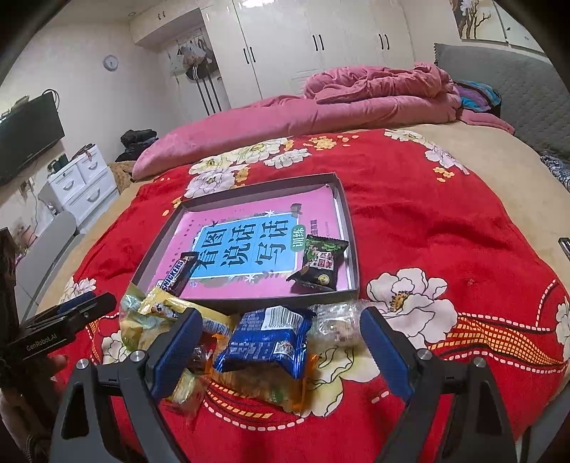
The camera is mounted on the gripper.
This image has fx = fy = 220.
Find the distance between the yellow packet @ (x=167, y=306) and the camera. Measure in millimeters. 200 mm.
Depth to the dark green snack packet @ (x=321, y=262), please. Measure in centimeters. 22.0 cm.
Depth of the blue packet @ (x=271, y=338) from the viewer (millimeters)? 147 mm.
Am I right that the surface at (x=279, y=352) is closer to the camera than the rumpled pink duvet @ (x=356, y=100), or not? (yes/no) Yes.
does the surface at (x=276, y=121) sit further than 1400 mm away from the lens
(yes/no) No.
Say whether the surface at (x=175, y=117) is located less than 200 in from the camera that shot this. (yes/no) Yes.
